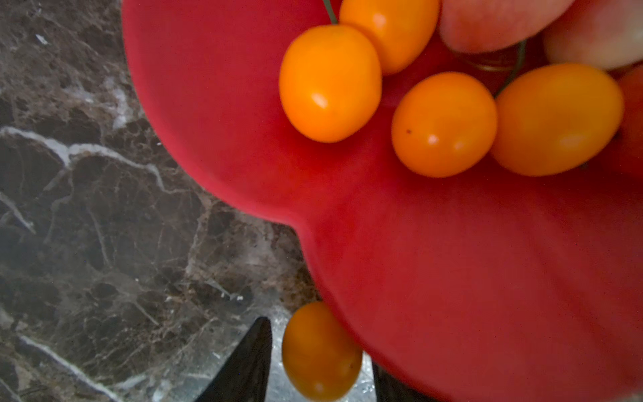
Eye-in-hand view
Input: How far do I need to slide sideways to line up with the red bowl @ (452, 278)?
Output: 1.6 inches to the right
